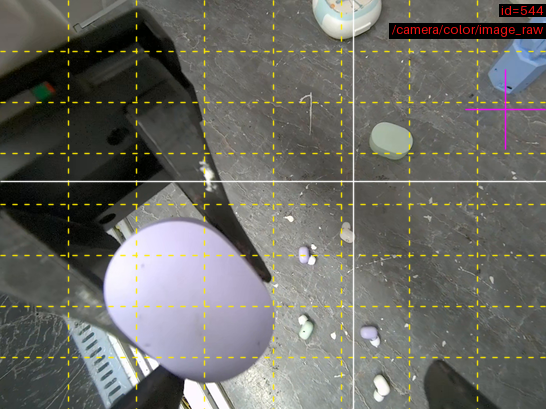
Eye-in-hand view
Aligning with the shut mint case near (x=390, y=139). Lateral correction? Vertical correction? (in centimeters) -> Right: 12.4 centimeters, up: 2.9 centimeters.
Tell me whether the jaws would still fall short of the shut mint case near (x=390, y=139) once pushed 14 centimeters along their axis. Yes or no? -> Yes.
